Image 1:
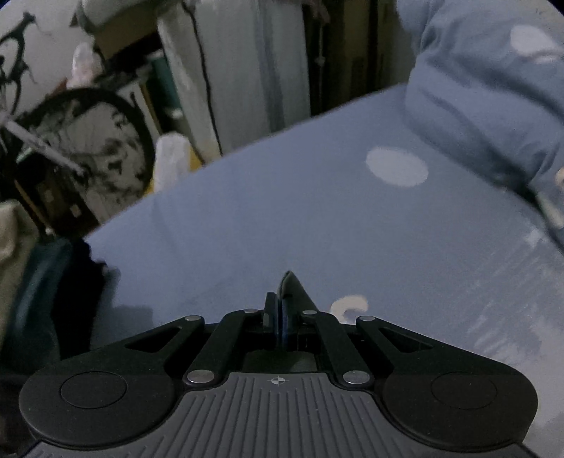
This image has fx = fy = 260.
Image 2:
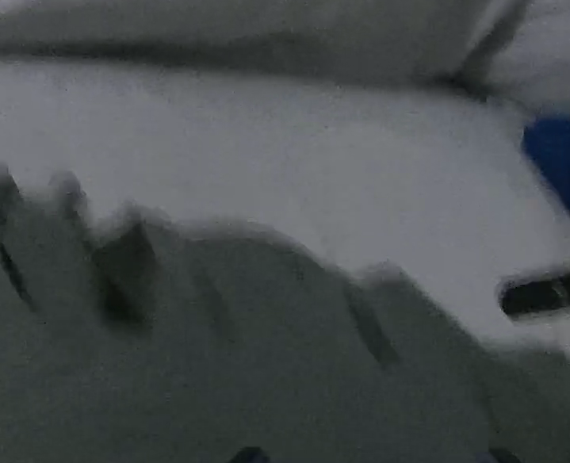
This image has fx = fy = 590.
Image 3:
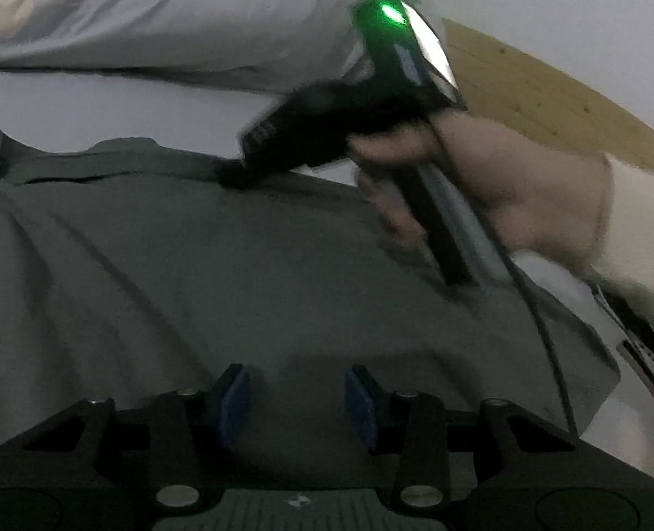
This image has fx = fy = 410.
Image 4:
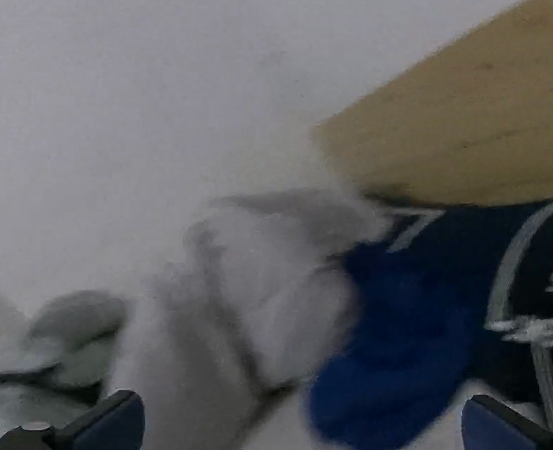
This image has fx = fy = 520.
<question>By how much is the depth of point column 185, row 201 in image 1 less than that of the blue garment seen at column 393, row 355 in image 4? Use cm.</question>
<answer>42.3</answer>
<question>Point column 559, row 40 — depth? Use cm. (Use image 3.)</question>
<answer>91.8</answer>
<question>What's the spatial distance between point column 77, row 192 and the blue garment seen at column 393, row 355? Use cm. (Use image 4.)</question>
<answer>90.1</answer>
